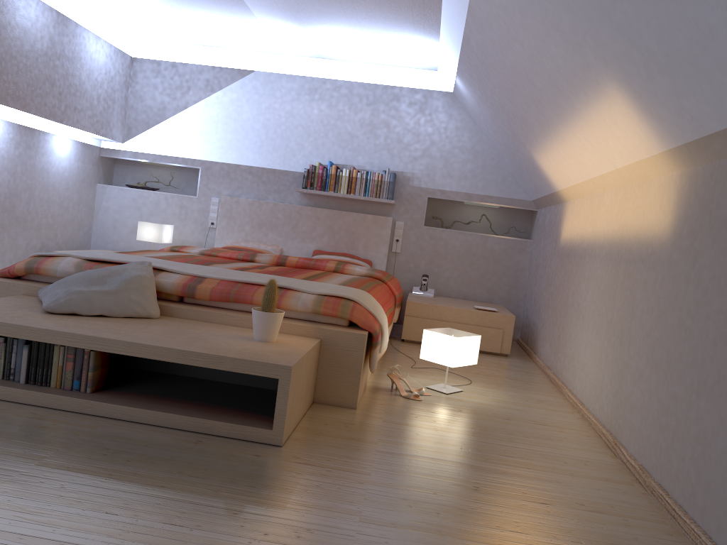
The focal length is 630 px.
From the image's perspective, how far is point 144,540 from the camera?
5.14 ft

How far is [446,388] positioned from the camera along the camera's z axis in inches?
141

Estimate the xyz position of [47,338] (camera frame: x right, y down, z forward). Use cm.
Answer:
(-121, 25, 240)

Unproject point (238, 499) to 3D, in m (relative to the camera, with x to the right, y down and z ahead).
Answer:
(-0.37, 0.67, 1.86)

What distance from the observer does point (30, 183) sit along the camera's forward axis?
516 centimetres

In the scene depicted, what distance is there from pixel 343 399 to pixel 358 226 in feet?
10.0

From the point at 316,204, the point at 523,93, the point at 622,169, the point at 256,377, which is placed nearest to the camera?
the point at 256,377

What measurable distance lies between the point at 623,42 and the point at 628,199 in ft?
3.52

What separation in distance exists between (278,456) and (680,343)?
1517 mm

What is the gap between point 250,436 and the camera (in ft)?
7.69

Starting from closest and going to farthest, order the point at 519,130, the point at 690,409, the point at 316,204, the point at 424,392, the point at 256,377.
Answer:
the point at 690,409, the point at 256,377, the point at 424,392, the point at 519,130, the point at 316,204

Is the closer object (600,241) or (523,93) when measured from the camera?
(600,241)

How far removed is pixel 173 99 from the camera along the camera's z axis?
19.9 feet

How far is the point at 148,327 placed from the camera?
2690 mm

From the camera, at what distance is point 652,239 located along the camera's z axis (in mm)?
2737

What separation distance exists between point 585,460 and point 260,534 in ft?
5.09

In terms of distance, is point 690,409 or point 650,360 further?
point 650,360

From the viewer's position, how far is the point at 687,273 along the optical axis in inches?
91.7

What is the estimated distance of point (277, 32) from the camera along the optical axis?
5.25 meters

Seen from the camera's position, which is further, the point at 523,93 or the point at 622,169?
the point at 523,93

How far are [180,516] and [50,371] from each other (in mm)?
1119

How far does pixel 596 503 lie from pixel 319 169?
4156 mm

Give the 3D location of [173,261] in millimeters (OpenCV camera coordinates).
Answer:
(-1115, -65, 3698)
